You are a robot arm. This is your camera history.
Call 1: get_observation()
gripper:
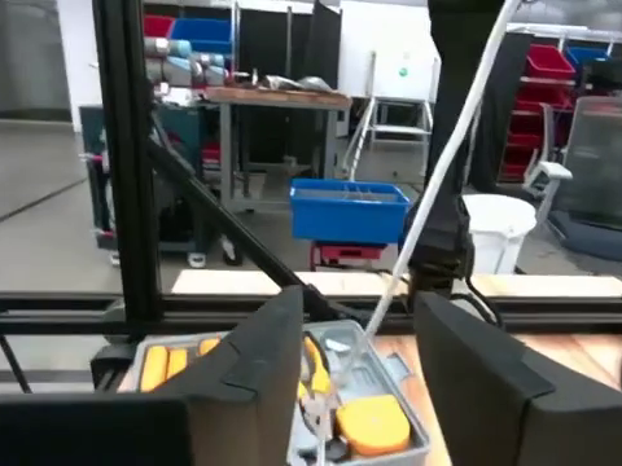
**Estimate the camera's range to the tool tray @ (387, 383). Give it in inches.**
16.0 in.

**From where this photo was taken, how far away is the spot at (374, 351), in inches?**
17.7 in.

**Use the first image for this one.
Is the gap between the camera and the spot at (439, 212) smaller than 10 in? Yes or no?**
No.

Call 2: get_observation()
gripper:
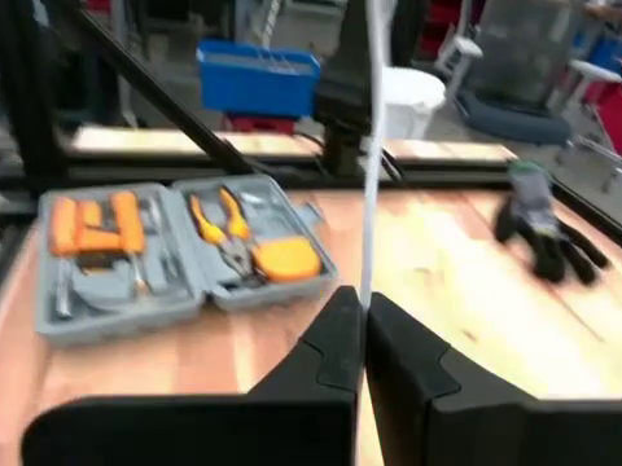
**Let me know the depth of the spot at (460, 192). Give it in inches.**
24.5 in.

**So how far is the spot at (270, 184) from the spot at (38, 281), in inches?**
10.3 in.

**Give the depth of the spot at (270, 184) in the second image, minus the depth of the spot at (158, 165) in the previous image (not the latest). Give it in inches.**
3.1 in.

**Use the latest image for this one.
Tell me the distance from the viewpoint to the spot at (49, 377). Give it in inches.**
11.7 in.

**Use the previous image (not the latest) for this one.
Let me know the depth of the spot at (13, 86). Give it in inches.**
203.5 in.

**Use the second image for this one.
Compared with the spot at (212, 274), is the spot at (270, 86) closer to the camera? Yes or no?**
No.

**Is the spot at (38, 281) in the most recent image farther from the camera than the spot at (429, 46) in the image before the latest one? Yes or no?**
No.

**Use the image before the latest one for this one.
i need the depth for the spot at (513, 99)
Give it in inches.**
153.9 in.

